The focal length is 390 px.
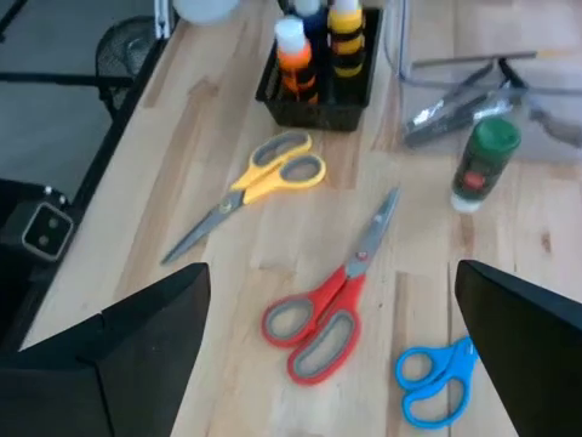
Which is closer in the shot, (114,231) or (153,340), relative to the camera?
(153,340)

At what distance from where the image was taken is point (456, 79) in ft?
1.417

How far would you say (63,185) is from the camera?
5.025ft

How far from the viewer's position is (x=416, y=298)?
12.93 inches

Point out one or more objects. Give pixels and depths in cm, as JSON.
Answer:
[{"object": "brushes", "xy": [454, 117], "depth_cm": 39.8}]

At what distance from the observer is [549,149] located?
1.168 ft

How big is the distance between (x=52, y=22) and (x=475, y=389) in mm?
2553

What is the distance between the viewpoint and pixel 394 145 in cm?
40.4

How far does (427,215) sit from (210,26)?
15.46 inches

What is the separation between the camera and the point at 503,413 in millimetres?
280

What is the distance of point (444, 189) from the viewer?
0.372m

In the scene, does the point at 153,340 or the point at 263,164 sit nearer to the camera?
the point at 153,340

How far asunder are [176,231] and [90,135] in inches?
58.55

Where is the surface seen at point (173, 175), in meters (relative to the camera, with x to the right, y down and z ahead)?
(-0.124, -0.046, 0.424)

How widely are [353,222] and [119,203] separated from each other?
24.2cm

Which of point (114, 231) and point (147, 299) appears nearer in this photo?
point (147, 299)

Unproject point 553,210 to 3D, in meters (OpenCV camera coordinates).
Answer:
(0.239, -0.007, 0.347)

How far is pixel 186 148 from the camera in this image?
43.9 centimetres
